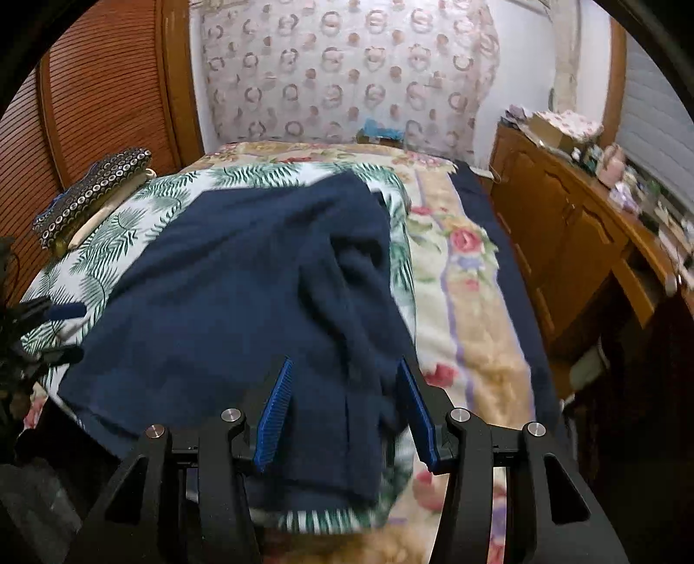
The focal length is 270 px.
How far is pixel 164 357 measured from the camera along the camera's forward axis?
0.15 m

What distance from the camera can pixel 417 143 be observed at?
1.78m

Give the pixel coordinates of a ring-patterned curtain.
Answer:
(347, 74)

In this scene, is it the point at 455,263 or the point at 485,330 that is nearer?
the point at 485,330

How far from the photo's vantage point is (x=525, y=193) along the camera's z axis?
1.26 m

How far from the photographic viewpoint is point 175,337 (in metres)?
0.16

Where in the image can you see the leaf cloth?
(103, 243)

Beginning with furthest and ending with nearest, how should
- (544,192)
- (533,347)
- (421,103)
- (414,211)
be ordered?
(421,103), (544,192), (414,211), (533,347)

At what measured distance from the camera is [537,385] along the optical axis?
1.412ft

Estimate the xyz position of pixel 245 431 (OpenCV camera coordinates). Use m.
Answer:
(-0.031, 0.041, 0.070)

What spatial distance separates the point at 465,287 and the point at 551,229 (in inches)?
34.21

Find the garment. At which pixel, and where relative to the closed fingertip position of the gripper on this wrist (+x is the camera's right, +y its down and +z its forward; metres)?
[242, 278], offset (-0.084, -0.050, 0.070)

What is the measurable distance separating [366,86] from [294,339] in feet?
6.76

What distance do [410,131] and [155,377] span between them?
211.6 centimetres

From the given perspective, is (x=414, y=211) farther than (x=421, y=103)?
No

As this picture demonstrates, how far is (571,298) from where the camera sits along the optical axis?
2.805 feet

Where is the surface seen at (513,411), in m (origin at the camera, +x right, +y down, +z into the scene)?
(0.301, 0.214, 0.402)

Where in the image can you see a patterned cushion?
(90, 195)

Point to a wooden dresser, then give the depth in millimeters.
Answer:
(564, 226), 923 millimeters

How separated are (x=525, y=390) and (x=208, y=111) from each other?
268.7cm

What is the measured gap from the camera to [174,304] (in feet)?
0.58

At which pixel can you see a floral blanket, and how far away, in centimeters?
(468,304), 56.8 centimeters

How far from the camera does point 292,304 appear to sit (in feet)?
0.60
